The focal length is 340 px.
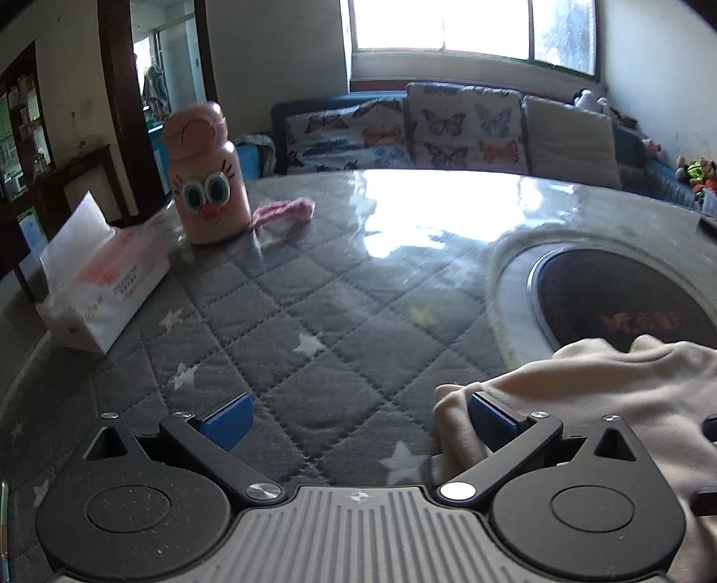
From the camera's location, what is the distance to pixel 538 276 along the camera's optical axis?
266mm

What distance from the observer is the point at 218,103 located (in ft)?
5.211

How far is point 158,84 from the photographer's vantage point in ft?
8.420

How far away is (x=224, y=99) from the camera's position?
157.3 cm

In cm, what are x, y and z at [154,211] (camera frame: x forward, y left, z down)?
(216.1, 162.9, -81.3)

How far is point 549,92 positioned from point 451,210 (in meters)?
2.555

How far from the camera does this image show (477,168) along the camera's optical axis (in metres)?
1.503

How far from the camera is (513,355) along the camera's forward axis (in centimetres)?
19.6

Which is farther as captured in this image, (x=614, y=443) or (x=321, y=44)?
(x=321, y=44)

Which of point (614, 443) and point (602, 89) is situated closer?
point (614, 443)

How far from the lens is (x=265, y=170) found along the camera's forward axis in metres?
1.456

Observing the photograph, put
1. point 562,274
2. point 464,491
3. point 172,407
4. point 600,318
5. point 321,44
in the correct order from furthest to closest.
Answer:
1. point 321,44
2. point 562,274
3. point 600,318
4. point 172,407
5. point 464,491

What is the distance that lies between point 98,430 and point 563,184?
624 mm

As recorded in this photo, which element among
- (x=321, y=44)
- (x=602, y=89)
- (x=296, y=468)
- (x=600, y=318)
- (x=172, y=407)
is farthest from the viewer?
(x=602, y=89)

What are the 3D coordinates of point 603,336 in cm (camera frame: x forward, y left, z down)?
(20.6, -18.5, 1.6)

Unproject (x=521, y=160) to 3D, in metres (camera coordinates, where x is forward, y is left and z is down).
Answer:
(1.474, -0.839, -0.810)

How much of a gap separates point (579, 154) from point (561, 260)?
1708mm

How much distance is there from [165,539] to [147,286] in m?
0.290

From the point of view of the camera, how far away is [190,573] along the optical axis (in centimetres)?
3.4

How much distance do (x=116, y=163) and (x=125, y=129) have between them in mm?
266

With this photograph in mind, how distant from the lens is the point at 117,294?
0.748 feet

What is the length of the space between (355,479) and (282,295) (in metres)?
0.160

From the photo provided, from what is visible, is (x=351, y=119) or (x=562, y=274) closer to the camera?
(x=562, y=274)
